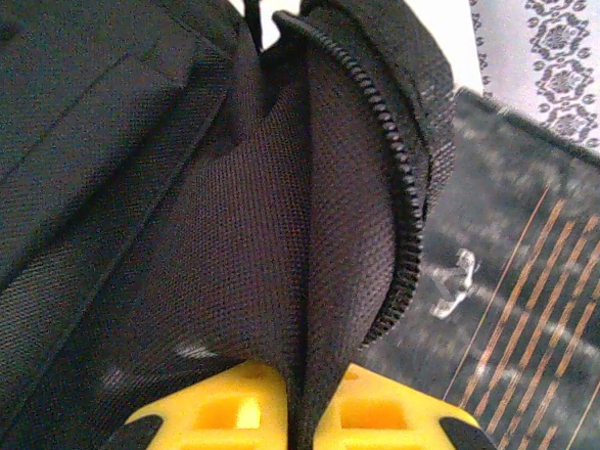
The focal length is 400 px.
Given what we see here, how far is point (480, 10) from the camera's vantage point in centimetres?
60.6

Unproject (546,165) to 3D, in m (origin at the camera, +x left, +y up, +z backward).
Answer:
(-0.102, 0.025, -0.167)

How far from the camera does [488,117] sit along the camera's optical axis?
0.547ft

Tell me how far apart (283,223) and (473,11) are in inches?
26.81

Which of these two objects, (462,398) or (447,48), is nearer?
(462,398)

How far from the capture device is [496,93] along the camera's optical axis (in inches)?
24.83

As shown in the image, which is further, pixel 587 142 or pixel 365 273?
pixel 587 142

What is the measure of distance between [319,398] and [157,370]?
1.62 inches

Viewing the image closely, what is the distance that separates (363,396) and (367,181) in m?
0.038

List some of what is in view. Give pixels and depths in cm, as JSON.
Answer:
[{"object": "coarse black zipper", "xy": [402, 173], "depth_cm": 6.7}]

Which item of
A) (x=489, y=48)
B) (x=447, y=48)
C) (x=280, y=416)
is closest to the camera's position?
(x=280, y=416)

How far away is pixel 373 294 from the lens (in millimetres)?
67

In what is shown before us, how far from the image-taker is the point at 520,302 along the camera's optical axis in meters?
0.164

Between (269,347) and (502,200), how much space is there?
0.439 feet

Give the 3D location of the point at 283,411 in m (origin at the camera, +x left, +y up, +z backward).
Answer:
(0.003, -0.030, -0.064)

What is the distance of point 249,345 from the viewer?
0.075 meters

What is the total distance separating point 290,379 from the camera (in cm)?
6.8

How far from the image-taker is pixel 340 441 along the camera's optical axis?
5.7 cm
